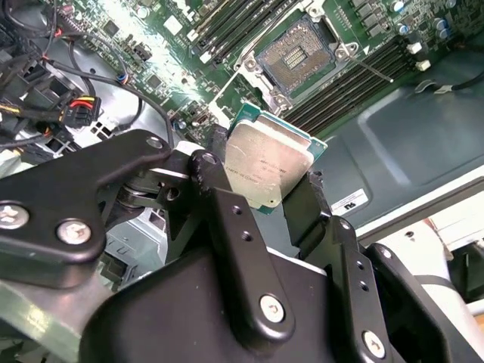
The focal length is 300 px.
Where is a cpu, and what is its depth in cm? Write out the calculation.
Position in the image: (268, 167)
Edges: (226, 139), (299, 181)
Apparent span = sqrt((299 - 226)^2 + (181 - 139)^2) = 84 px
Real span: about 4.2 cm
Distance from the camera = focal length * real span / apparent span = 300 * 4.2 / 84 = 15.0 cm
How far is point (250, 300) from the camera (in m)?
0.06
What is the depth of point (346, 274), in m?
0.09
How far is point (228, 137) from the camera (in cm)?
13.8
